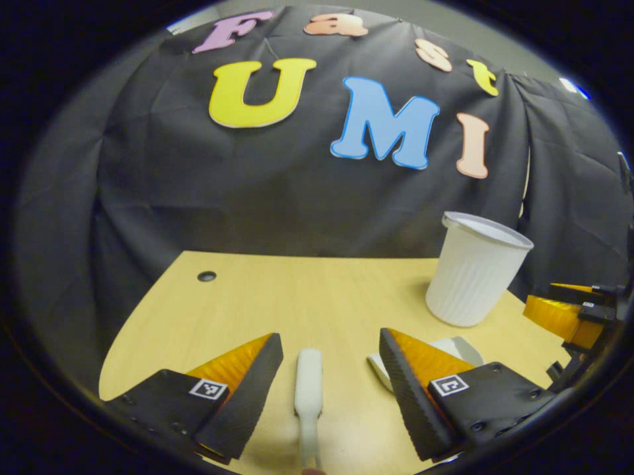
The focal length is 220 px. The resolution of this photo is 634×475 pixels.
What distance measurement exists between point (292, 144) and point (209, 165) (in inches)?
8.76

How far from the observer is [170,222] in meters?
0.515

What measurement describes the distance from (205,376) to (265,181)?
49.5 centimetres

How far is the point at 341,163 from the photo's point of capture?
1.625 ft

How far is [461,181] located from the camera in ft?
1.741

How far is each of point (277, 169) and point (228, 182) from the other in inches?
5.25

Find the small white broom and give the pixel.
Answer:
(308, 396)

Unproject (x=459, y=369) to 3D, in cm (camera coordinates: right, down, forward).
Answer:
(6.7, 7.2, 6.4)

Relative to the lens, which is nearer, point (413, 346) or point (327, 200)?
point (413, 346)

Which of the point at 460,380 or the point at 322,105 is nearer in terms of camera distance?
the point at 460,380

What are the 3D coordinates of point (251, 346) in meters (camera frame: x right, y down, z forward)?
(-0.040, 0.073, 0.105)

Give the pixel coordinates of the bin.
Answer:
(473, 270)

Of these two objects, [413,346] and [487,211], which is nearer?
[413,346]

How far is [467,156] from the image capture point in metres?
0.478

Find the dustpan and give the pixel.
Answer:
[464, 346]

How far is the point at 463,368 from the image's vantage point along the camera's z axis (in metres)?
0.064

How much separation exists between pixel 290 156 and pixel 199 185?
0.255 metres

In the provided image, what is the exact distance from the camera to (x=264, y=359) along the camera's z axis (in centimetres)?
9.8

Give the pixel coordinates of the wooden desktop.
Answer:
[302,297]

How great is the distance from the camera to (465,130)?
44.1 centimetres

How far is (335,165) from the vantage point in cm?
49.7
